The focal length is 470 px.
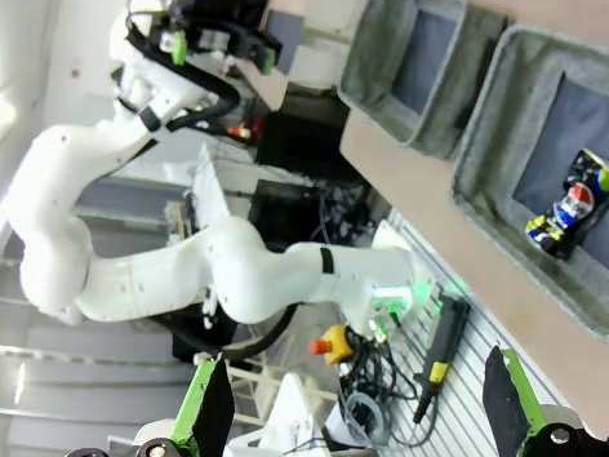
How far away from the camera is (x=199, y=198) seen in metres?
2.670

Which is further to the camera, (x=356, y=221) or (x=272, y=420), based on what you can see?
(x=356, y=221)

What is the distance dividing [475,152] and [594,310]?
0.224 meters

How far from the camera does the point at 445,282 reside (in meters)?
0.833

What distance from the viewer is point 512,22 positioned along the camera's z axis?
0.545 m

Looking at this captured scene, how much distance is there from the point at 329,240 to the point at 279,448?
186.3cm

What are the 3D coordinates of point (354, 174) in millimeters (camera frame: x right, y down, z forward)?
(227, -246, 2160)

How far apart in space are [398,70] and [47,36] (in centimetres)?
513.1

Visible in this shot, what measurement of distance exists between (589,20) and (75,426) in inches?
156.14

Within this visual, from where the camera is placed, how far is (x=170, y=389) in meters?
3.916

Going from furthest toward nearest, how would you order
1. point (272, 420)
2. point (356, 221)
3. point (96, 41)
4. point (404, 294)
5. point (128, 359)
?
1. point (96, 41)
2. point (128, 359)
3. point (356, 221)
4. point (272, 420)
5. point (404, 294)

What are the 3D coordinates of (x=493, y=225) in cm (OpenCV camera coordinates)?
(21.1, -0.5, 50.1)

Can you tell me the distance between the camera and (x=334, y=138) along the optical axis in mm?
2027

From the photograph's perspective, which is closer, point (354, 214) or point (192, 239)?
point (192, 239)

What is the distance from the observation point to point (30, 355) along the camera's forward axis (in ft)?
11.455

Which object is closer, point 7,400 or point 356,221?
point 356,221

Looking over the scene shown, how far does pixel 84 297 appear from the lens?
0.729 m

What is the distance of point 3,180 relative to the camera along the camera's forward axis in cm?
397.4

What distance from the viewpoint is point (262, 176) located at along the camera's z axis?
10.428 ft

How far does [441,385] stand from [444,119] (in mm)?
487

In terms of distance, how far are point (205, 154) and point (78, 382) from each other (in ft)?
7.644

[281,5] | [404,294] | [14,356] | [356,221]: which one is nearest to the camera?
[404,294]

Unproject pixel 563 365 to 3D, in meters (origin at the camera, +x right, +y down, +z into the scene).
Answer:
(0.272, 0.143, 0.433)
